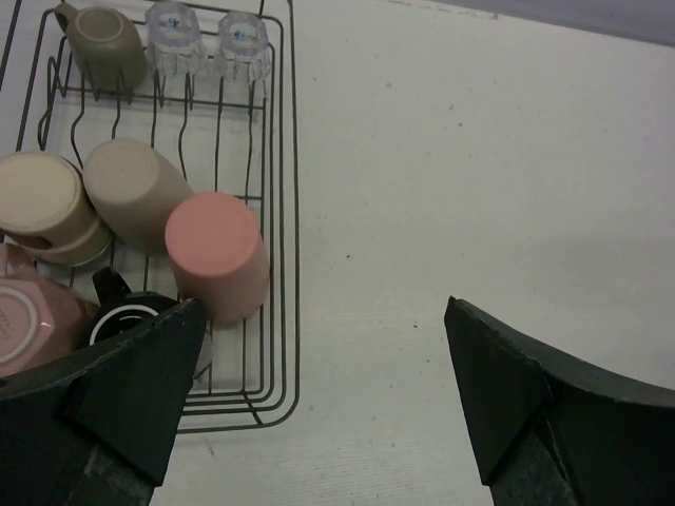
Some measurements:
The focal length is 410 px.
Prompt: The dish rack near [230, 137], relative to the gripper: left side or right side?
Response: That's left.

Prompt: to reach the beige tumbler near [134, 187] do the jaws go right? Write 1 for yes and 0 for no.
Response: 0

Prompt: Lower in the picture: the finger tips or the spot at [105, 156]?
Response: The finger tips are lower in the picture.

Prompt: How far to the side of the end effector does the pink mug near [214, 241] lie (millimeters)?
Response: Roughly 75 mm to the left.

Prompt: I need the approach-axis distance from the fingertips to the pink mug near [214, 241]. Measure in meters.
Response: Something like 0.104 m.

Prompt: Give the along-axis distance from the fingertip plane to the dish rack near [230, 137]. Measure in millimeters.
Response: 320 mm ahead.

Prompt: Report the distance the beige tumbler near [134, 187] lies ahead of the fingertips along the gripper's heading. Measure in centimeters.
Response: Roughly 14.8 cm.

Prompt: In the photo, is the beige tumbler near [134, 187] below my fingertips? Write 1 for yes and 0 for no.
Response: 0.

